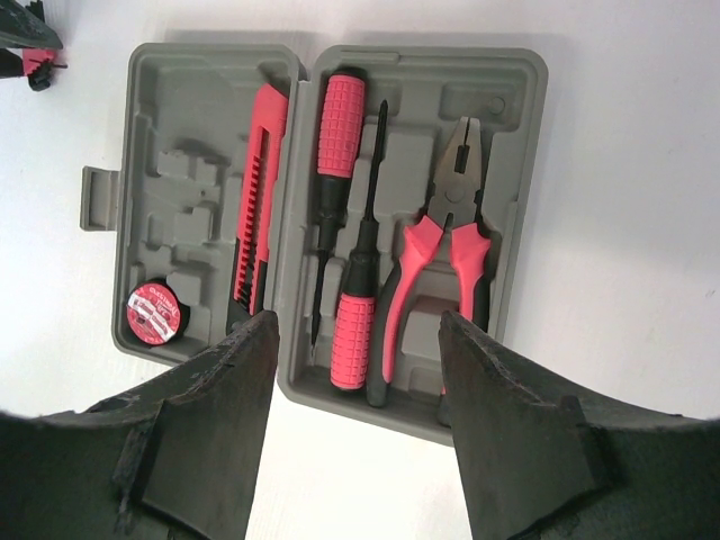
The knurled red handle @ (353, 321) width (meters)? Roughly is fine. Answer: About 0.02 m.
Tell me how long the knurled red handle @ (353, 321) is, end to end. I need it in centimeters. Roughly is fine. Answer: About 5 cm.
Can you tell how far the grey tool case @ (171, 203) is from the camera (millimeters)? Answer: About 293 mm.
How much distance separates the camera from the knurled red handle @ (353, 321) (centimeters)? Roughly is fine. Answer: About 24 cm.
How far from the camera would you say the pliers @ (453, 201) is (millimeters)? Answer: About 223 mm.
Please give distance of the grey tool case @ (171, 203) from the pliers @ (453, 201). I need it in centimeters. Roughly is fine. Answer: About 19 cm.
